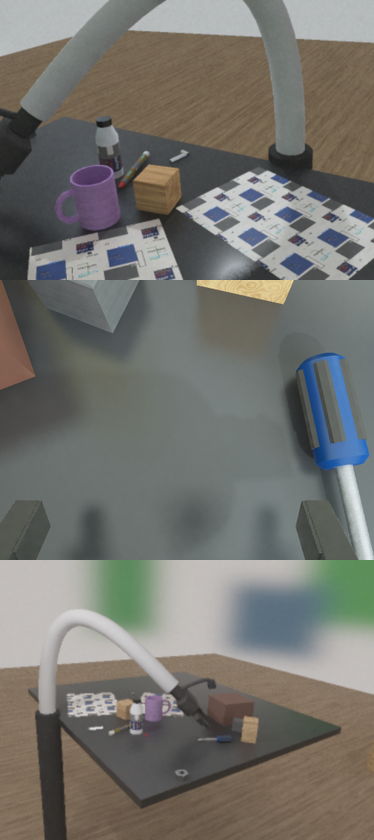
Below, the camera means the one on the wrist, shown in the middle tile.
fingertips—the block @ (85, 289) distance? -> Something like 10.5 cm.
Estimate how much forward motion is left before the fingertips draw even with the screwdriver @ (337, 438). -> 3.4 cm along the approach axis.
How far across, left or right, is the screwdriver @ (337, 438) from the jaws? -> 7.1 cm right, approximately.
